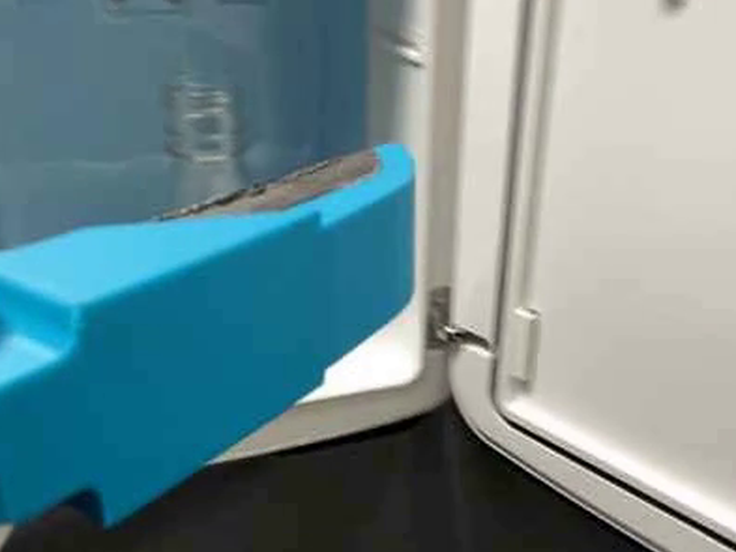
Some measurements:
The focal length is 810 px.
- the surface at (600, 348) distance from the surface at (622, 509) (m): 0.07
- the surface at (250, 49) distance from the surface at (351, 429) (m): 0.25
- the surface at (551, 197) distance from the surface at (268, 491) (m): 0.19
